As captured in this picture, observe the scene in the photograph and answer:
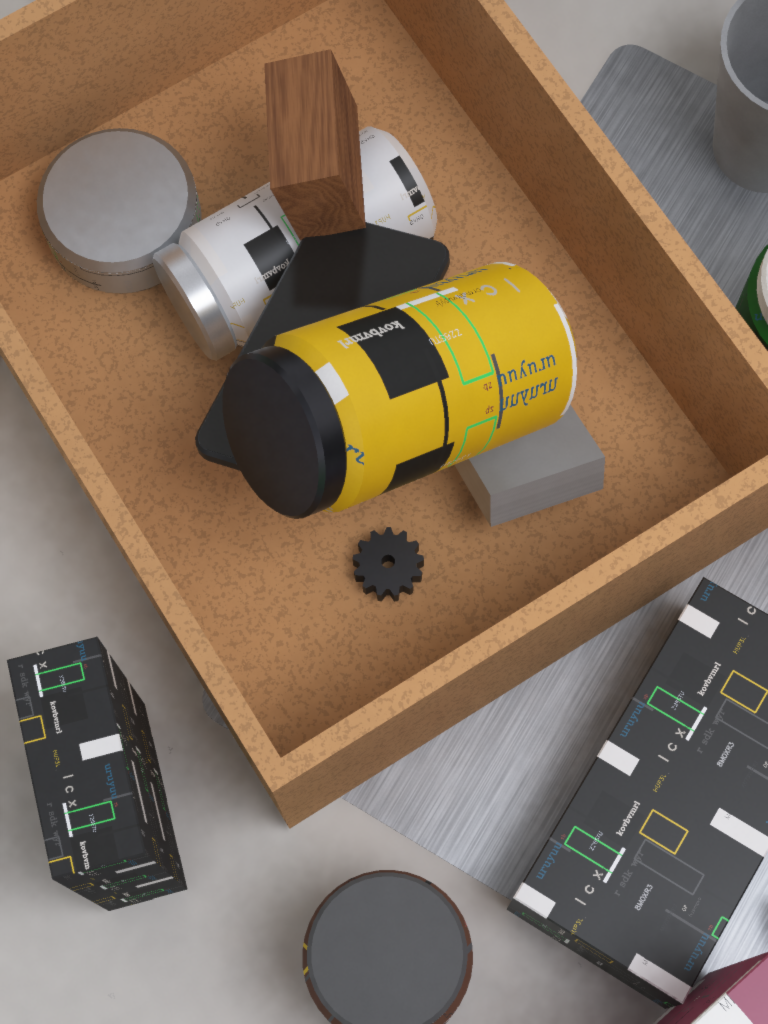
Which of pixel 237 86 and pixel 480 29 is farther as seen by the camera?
pixel 237 86

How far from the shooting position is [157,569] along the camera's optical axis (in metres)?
0.815

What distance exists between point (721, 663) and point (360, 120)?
37.1cm

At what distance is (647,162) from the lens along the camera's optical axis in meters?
1.006

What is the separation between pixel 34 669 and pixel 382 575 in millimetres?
212

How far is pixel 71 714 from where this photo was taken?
2.514ft

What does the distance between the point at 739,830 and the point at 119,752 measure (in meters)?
0.288

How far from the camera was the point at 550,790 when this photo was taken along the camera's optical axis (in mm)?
903

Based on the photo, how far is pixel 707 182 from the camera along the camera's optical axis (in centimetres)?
100.2

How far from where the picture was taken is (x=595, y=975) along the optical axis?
877mm

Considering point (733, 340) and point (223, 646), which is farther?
point (223, 646)

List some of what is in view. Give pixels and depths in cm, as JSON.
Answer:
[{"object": "block", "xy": [314, 145], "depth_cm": 86.8}]

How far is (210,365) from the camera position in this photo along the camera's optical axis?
3.182 ft

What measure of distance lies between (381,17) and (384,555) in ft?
1.056

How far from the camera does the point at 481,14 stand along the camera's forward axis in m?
0.907

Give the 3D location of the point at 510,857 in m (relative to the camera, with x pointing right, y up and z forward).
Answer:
(0.062, -0.170, 0.894)

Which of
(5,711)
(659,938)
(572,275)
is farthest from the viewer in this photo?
(572,275)

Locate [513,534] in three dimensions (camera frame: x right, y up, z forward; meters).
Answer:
(0.067, -0.012, 0.940)
